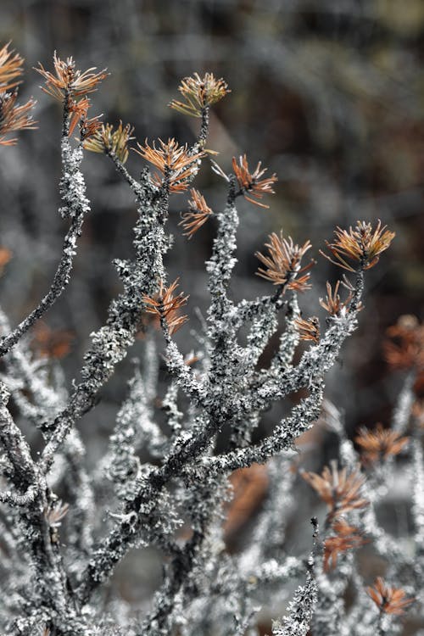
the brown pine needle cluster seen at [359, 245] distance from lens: 55cm.
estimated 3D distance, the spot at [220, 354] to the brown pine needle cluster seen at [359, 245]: 10cm.
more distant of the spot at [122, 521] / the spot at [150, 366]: The spot at [150, 366].
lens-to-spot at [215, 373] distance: 55cm.
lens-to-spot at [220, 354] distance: 55cm.
